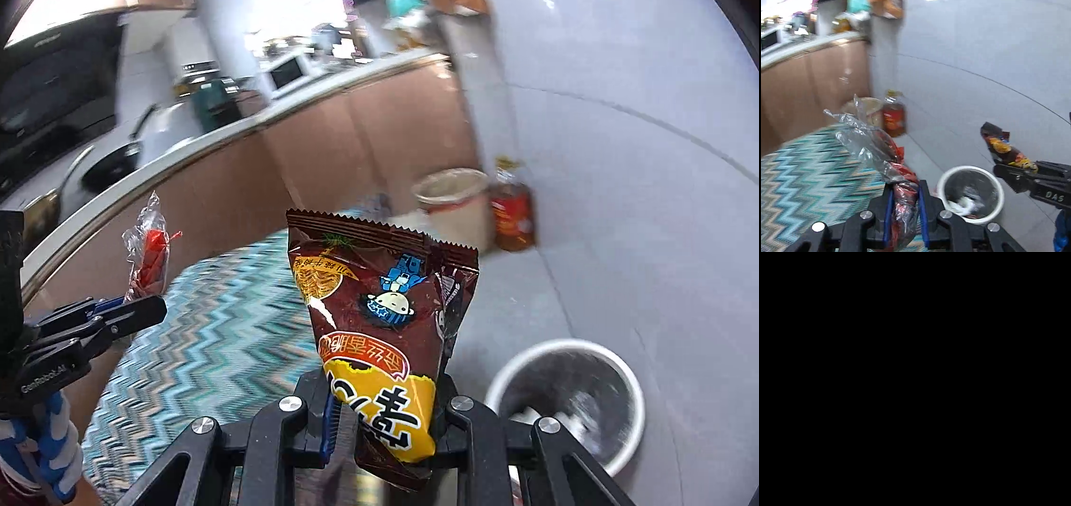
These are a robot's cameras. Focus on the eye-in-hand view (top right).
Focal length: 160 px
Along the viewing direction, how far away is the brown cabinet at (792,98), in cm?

91.6

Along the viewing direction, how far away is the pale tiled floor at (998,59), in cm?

42.1

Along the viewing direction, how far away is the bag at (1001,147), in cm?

17.4

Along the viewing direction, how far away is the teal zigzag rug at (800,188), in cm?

26.7

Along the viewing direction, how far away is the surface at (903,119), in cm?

118.6

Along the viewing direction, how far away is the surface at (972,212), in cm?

57.9

